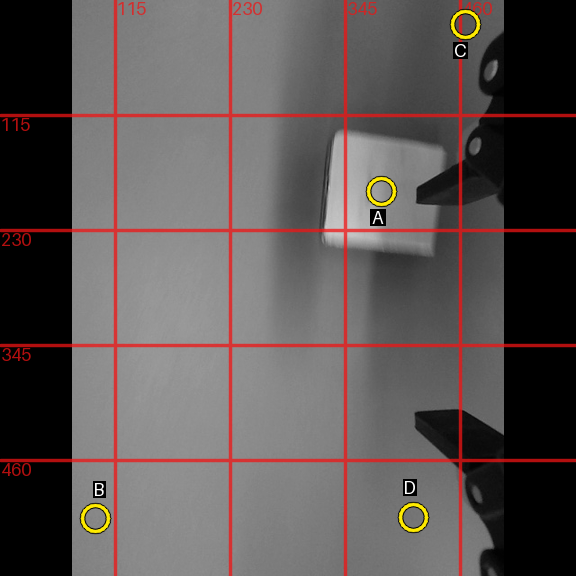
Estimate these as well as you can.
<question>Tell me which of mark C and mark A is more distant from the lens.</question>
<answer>mark C</answer>
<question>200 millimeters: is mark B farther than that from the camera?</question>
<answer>yes</answer>
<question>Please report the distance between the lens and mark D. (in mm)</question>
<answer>approx. 283 millimeters</answer>
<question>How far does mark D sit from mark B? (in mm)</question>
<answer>approx. 241 millimeters</answer>
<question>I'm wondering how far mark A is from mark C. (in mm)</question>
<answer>approx. 166 millimeters</answer>
